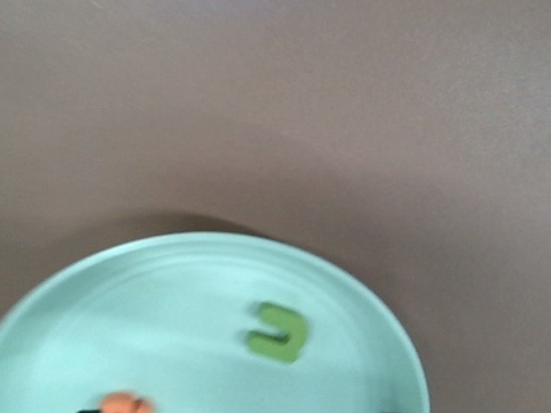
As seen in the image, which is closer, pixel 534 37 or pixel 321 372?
pixel 534 37

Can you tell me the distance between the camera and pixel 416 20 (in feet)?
0.680

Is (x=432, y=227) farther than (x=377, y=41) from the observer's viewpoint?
Yes

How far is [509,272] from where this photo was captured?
23.8 centimetres

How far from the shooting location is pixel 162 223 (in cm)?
21.7

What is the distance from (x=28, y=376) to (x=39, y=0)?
0.492 feet

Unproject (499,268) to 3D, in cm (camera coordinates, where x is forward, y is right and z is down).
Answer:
(23.7, 10.5, 2.9)

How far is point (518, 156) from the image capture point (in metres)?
0.224

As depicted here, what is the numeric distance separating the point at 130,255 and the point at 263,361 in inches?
3.18

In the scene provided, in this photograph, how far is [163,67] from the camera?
0.202 meters

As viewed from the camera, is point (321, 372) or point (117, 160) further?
point (321, 372)

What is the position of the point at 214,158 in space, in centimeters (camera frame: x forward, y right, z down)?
(21.2, -2.5, -1.9)

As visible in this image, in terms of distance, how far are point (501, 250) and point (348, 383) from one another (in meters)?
0.094

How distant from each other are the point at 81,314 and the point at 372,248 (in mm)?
127

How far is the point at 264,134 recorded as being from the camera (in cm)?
21.2

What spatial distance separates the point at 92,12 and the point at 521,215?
0.650 ft

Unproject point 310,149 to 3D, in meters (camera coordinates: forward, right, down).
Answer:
(0.215, 0.014, -0.023)

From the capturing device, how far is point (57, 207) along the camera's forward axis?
21.1 cm

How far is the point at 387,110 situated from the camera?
0.704 ft

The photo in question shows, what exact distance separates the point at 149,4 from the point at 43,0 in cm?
3.8

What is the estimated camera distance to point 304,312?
0.225 m
